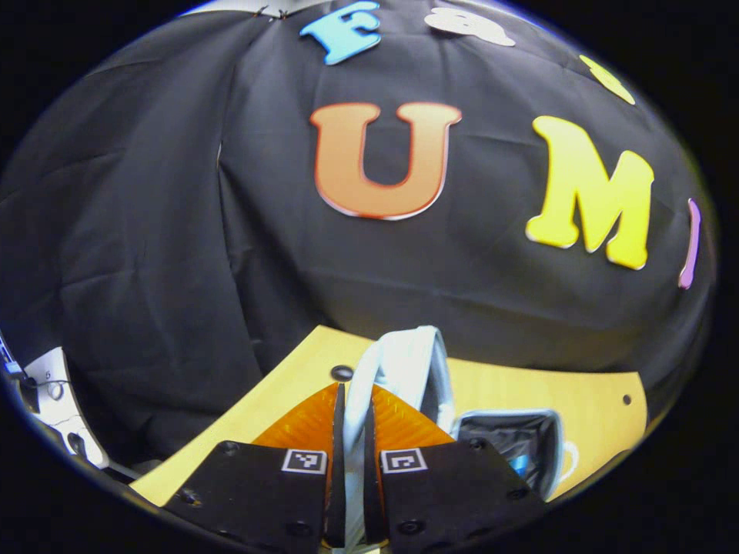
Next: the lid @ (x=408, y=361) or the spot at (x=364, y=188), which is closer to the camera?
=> the lid @ (x=408, y=361)
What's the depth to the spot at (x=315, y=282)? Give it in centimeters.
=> 56.6 cm
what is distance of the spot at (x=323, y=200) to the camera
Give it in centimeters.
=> 49.6 cm
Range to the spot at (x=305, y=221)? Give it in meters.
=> 0.522 m
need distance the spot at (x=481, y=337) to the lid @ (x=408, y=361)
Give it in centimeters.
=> 40.5 cm
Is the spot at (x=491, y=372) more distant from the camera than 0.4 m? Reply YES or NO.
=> YES
